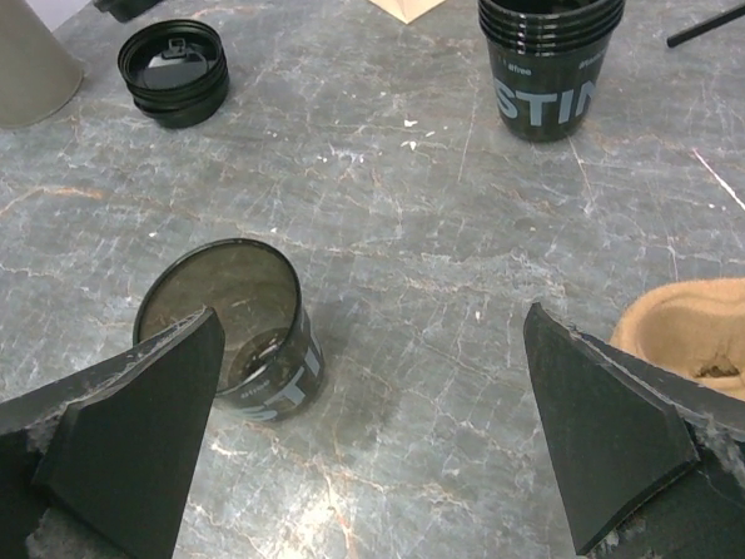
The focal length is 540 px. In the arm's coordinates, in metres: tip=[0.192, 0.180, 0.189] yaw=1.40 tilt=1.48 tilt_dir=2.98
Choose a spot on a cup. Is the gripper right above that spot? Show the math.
Cup: at (234, 276)
Going straight down, the gripper lands at: (440, 470)
Gap right in the image ≈ -0.101 m
Gap up in the image ≈ 0.093 m
Image right, in the arm's axes = (cos(yaw), sin(yaw)) = (cos(1.40), sin(1.40)) = (0.170, 0.985)
Image up, in the arm's axes = (-sin(yaw), cos(yaw)) = (-0.985, 0.170)
Move = gap right * image right + gap up * image up = -0.101 * (0.170, 0.985) + 0.093 * (-0.985, 0.170) = (-0.109, -0.084) m
Goal = tip + move = (0.192, 0.180) + (-0.109, -0.084) = (0.083, 0.096) m
Length of the move = sqrt((-0.109)^2 + (-0.084)^2) = 0.138 m
Lined up (within 0.02 m)? 0.138 >= 0.02, so no
